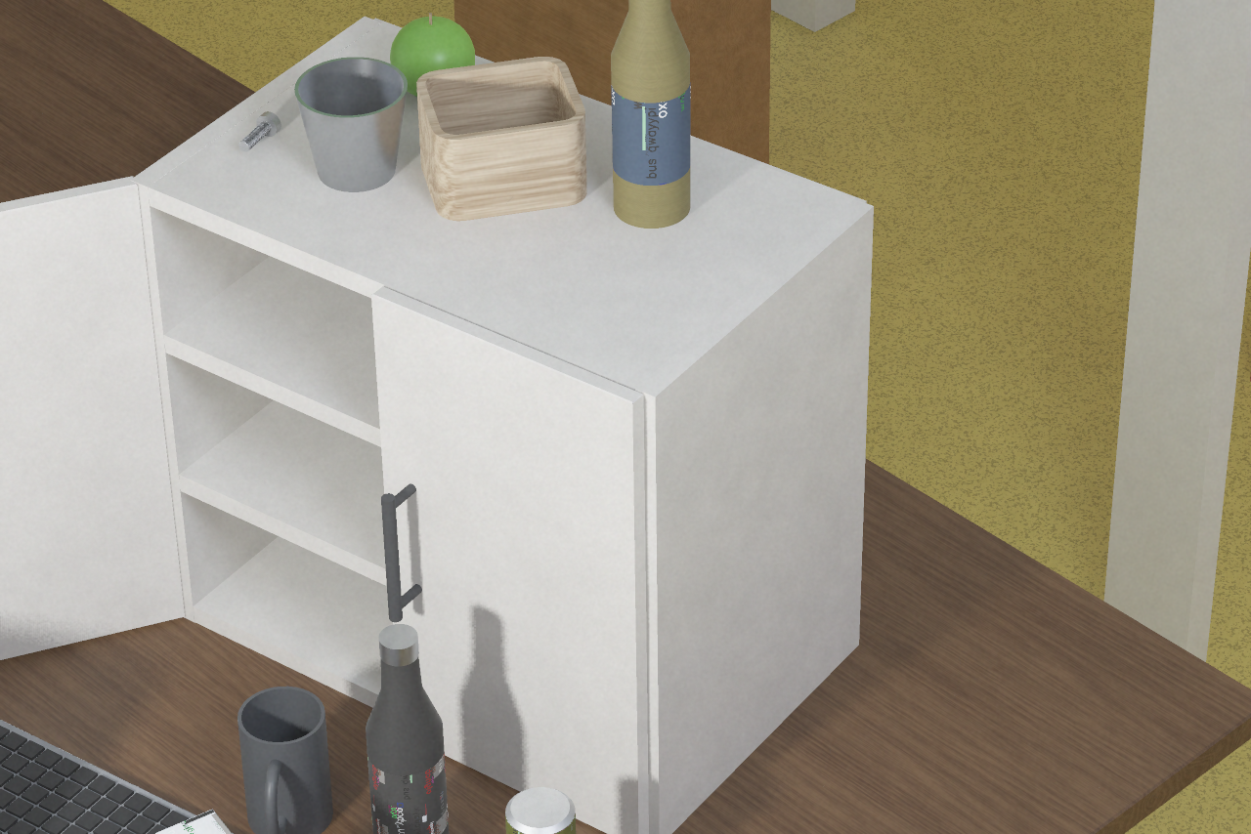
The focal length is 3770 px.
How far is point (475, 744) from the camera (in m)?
3.062
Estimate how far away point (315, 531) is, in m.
3.076
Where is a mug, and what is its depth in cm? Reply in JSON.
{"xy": [285, 762], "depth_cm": 296.4}
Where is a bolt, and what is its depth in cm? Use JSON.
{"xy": [263, 129], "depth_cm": 300.3}
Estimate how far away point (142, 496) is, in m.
3.147
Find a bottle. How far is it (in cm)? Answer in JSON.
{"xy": [405, 744], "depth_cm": 289.5}
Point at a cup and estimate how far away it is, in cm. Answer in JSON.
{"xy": [353, 120], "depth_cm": 289.8}
